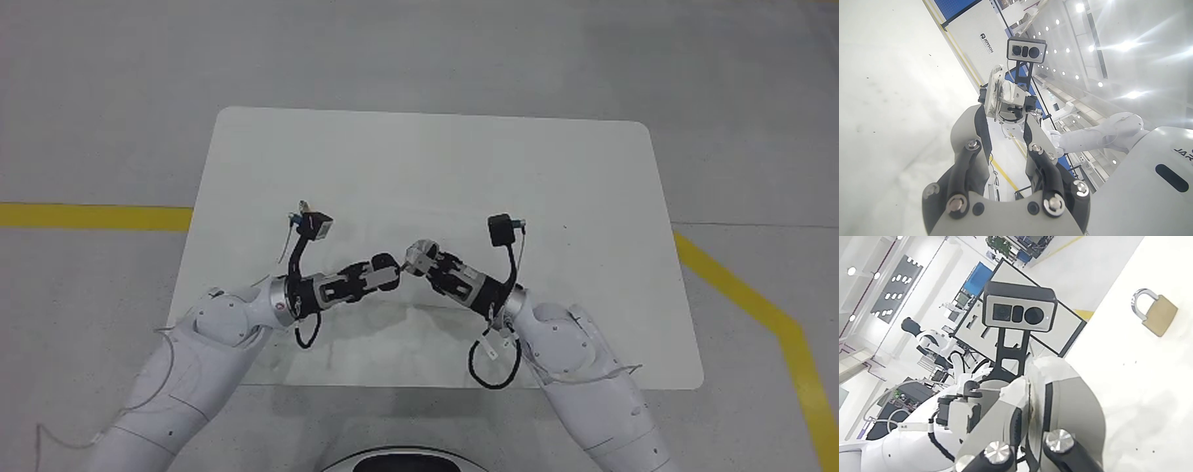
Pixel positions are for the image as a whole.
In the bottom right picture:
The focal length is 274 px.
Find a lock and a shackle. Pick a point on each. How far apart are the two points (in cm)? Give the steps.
Lock: at (1159, 317), depth ~ 36.1 cm
Shackle: at (1137, 293), depth ~ 35.9 cm
Offset across the image ~ 4.2 cm
Depth offset = 36.1 - 35.9 = 0.2 cm
Total distance = sqrt(offset across the image**2 + depth offset**2) = sqrt(4.2**2 + 0.2**2) = 4.2 cm
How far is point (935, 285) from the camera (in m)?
6.038
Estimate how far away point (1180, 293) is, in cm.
37.7
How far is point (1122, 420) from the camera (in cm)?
34.2
